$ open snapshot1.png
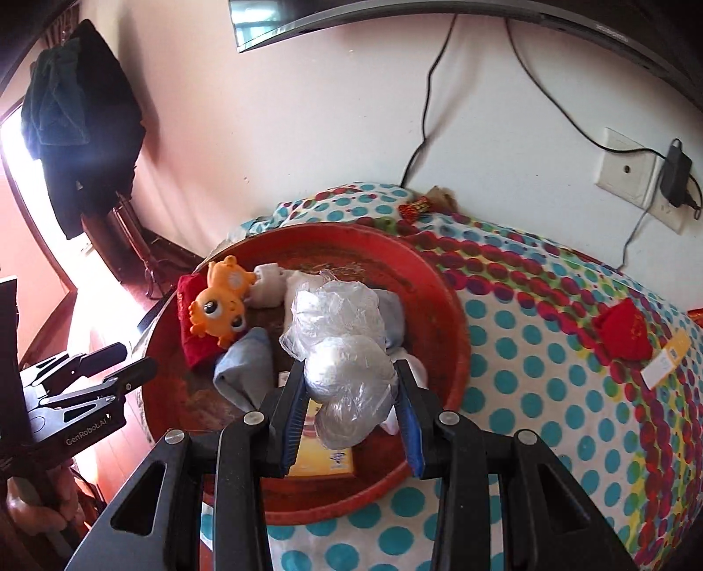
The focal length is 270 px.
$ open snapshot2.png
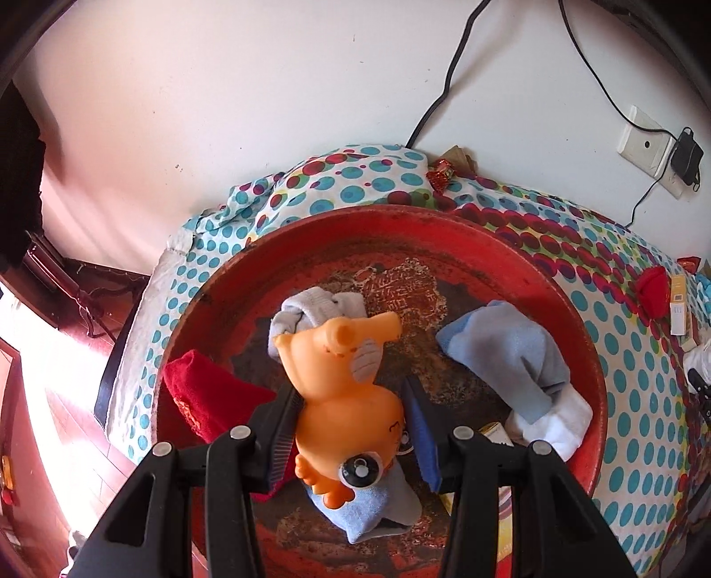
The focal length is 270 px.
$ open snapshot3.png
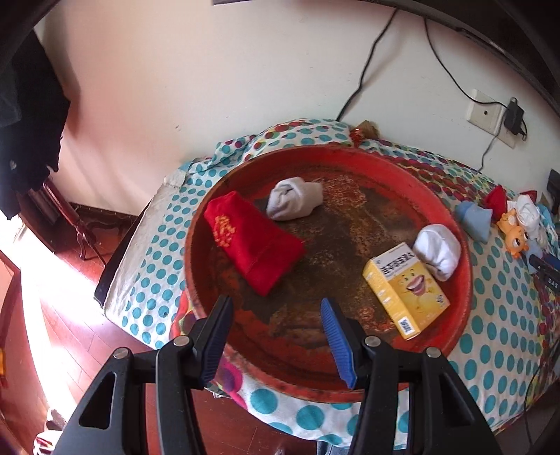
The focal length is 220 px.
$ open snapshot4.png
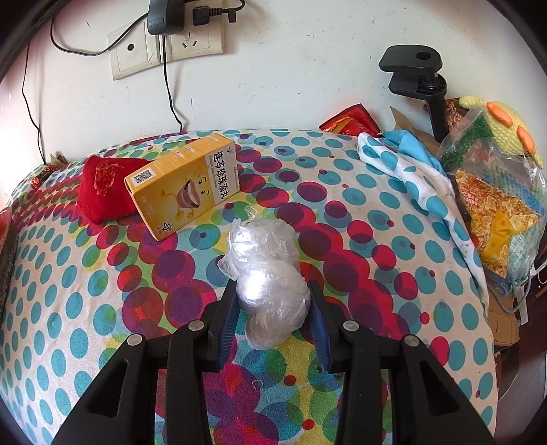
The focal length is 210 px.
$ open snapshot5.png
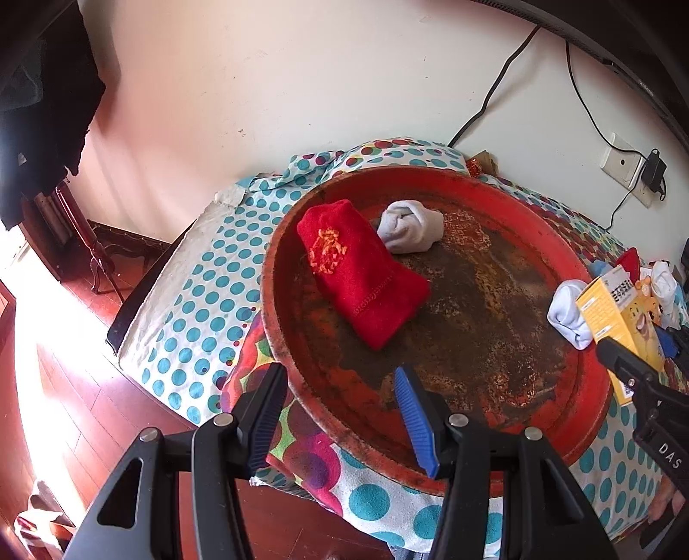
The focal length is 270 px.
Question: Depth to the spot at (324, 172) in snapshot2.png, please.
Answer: It's roughly 281 mm from the lens.

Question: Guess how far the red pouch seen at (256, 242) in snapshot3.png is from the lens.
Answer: It's about 190 mm away.

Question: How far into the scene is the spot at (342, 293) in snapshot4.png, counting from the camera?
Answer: The camera is 127 mm from the spot at (342, 293) in snapshot4.png.

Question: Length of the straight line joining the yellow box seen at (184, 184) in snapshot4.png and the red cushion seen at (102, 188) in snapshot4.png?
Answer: About 89 mm apart.

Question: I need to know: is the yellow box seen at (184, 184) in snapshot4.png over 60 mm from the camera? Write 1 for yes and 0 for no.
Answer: 1

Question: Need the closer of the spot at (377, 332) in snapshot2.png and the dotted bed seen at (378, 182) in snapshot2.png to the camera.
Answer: The spot at (377, 332) in snapshot2.png is nearer the lens.

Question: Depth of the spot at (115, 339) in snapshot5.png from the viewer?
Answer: The camera is 325 mm from the spot at (115, 339) in snapshot5.png.

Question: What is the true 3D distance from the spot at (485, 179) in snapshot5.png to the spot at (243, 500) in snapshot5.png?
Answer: They're about 923 mm apart.

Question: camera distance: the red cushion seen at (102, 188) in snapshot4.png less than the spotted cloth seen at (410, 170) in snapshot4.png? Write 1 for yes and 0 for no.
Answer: 1

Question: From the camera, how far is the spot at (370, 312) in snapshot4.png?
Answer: The spot at (370, 312) in snapshot4.png sits about 117 mm away.

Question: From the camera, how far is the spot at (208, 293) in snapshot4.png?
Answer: About 126 mm from the camera.

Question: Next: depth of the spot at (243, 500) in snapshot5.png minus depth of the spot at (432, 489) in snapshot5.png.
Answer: 440 mm farther.

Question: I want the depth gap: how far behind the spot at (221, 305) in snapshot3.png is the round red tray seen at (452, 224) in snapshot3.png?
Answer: Roughly 106 mm.

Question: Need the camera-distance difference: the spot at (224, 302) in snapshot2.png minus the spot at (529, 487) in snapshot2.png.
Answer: Around 152 mm deeper.

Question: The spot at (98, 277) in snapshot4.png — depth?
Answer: 125 mm, roughly.

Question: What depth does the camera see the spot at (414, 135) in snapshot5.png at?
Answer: That's 391 mm.

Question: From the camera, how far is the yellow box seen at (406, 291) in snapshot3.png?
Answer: Roughly 167 mm.

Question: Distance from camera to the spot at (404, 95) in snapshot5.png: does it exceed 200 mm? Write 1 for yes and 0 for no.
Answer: 1

